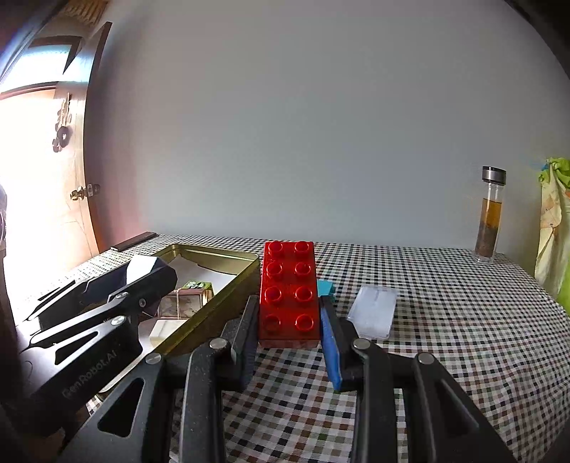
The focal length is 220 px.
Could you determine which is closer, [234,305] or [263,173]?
[234,305]

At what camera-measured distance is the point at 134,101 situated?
54.1 centimetres

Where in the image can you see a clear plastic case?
(372,315)

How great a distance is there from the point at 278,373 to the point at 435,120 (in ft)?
1.79

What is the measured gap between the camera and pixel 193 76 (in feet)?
1.50

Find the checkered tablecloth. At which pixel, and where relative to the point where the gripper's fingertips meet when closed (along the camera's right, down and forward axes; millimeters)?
[445,321], offset (205, 62, 87)

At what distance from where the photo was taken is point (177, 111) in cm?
51.2

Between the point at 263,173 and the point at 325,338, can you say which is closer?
the point at 325,338

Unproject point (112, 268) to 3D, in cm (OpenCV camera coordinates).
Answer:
(-42.2, 5.5, 40.1)

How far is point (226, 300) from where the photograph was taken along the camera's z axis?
240 mm

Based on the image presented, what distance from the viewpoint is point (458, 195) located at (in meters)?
0.38

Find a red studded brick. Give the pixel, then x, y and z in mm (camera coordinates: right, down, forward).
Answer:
(289, 296), at (1, 27, 112)

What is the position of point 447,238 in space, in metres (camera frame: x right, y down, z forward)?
(0.387, -0.017, 0.423)

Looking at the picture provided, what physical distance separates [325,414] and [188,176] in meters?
0.64

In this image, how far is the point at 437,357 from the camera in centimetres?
16.8

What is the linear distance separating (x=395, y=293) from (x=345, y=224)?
0.866 feet

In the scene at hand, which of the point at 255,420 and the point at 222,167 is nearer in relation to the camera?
the point at 255,420

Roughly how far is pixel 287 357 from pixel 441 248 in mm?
456

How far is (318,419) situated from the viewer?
132 mm

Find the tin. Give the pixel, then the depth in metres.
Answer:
(230,287), 0.246 metres

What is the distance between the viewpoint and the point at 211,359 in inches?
2.62
